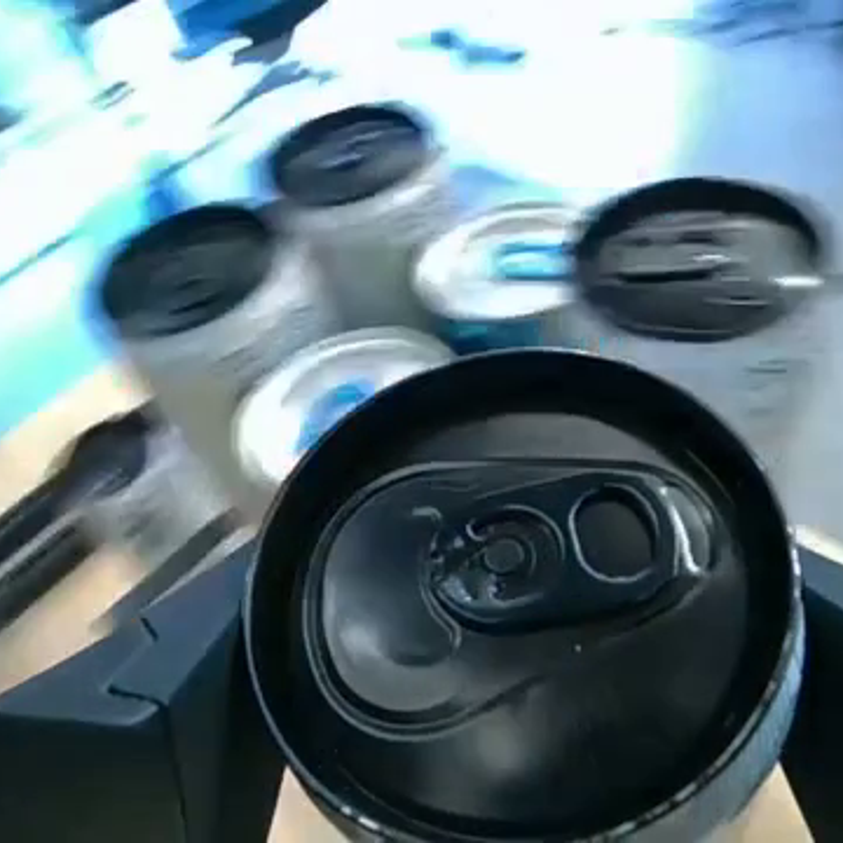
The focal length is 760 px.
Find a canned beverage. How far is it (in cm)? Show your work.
Position in the image: (525, 617)
Opposite edges: (249, 595), (799, 595)
Apparent span = 799 - 249 = 550 px
Real span ~ 5.5 cm
Depth = focal length * real span / apparent span = 760 * 5.5 / 550 = 7.6 cm
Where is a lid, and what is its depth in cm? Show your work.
Position in the image: (359, 148)
Opposite edges: (274, 180), (425, 130)
Apparent span = sqrt((425 - 274)**2 + (180 - 130)**2) = 159 px
Real span ~ 4.6 cm
Depth = focal length * real span / apparent span = 760 * 4.6 / 159 = 22.0 cm
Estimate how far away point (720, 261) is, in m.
0.15
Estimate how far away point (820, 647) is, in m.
0.08
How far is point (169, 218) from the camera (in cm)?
21.2
